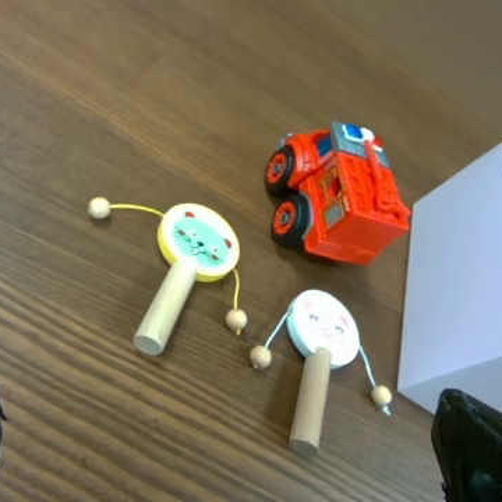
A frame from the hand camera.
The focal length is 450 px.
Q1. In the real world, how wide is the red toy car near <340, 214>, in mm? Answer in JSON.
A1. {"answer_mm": 71}

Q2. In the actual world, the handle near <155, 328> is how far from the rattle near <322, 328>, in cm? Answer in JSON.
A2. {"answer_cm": 11.1}

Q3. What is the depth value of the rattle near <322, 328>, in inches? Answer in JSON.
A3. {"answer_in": 10.8}

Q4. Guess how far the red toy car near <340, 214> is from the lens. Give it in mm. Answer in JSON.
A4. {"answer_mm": 258}

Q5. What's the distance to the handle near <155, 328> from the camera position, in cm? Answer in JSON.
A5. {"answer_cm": 21.2}

